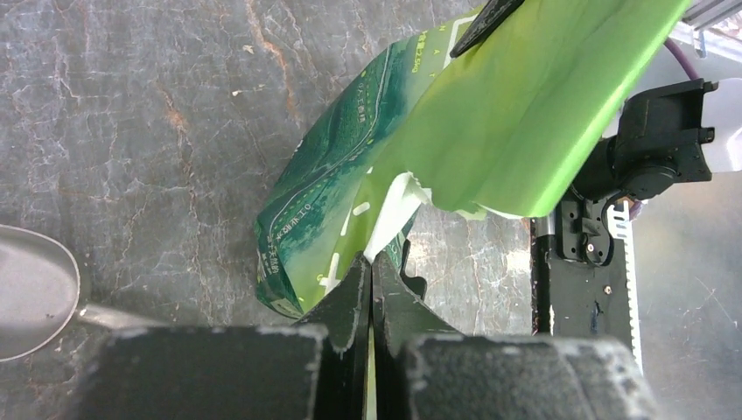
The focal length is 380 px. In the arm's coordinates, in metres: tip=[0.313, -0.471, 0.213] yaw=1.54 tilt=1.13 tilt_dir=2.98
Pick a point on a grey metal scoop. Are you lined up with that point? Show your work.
Grey metal scoop: at (39, 273)
Going straight down, the gripper lands at: (311, 281)
Error right in the picture ≈ -0.197 m
Error up in the picture ≈ 0.002 m
Picture right, in the arm's axes = (cos(yaw), sin(yaw)) = (cos(1.54), sin(1.54)) = (0.031, 1.000)
Picture up, in the arm's axes = (-sin(yaw), cos(yaw)) = (-1.000, 0.031)
Move = error right · picture right + error up · picture up = -0.197 · (0.031, 1.000) + 0.002 · (-1.000, 0.031) = (-0.008, -0.197) m
Target = tip + move = (0.313, -0.471) + (-0.008, -0.197) = (0.305, -0.668) m
Length of the move = √((-0.008)² + (-0.197)²) = 0.197 m
Lined up (within 0.02 m)? 0.197 ≥ 0.02, so no
